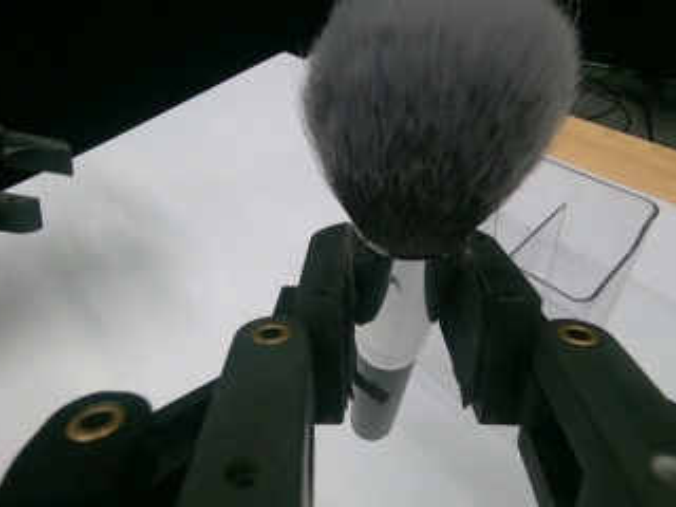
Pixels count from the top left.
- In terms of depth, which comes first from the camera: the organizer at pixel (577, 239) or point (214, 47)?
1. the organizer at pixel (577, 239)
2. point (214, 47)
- 1. the organizer at pixel (577, 239)
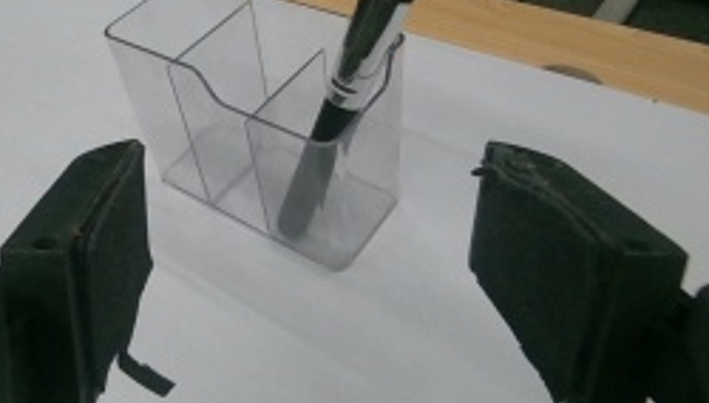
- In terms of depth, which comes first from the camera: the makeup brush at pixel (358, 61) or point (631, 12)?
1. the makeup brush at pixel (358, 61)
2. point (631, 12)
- 1. the makeup brush at pixel (358, 61)
